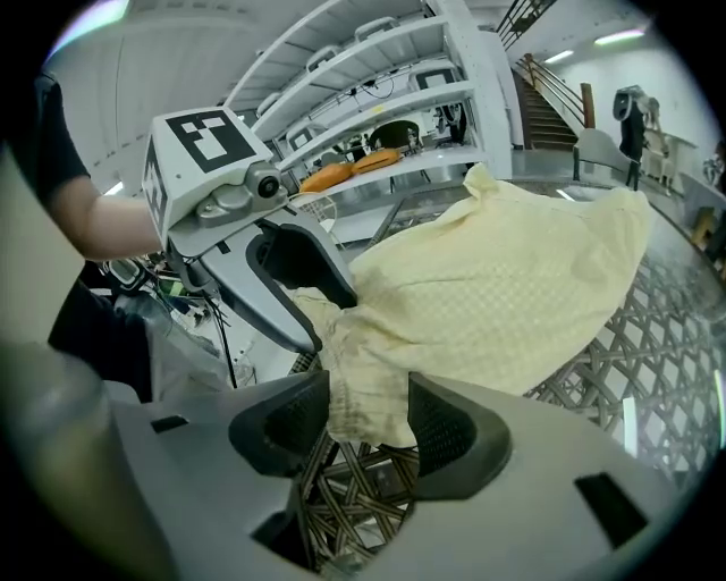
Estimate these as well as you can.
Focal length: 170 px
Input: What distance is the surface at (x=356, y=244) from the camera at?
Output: Around 173.4cm
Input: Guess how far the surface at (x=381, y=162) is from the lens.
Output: Around 108.2cm
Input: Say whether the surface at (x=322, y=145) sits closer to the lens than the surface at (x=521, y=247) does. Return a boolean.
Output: False
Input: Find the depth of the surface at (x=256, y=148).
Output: Around 9.8cm
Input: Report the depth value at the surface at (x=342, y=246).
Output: Around 179.4cm
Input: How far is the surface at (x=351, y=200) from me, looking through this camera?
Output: Around 216.2cm
